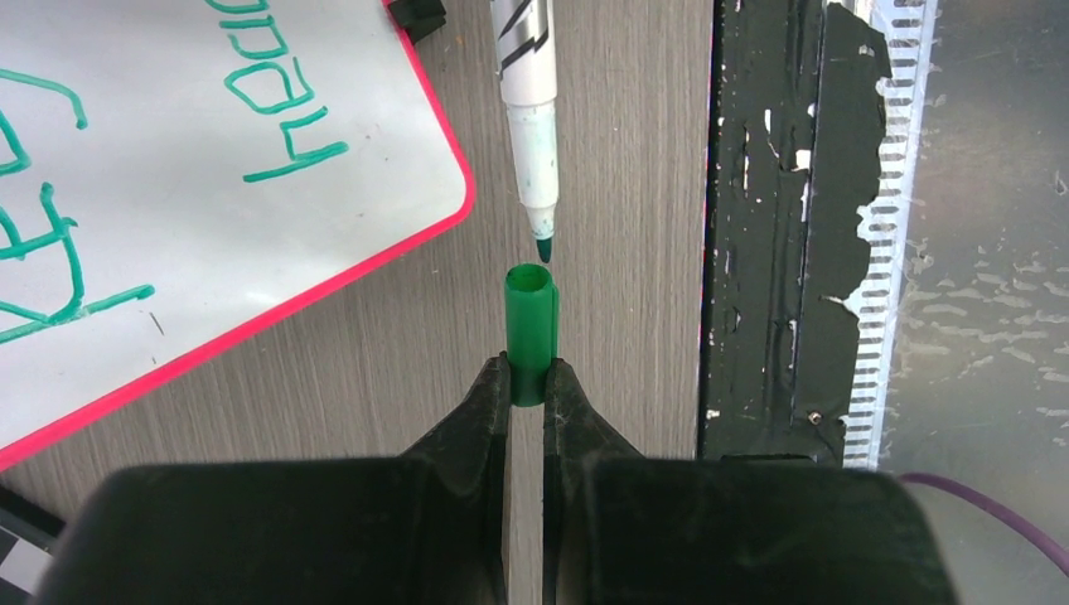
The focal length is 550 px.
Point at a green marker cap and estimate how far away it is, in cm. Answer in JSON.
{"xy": [532, 296], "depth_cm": 12.0}
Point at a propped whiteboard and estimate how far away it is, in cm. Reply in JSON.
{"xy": [232, 163], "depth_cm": 22.3}
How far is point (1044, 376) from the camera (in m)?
0.38
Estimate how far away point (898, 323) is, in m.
0.36
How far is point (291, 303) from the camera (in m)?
0.23
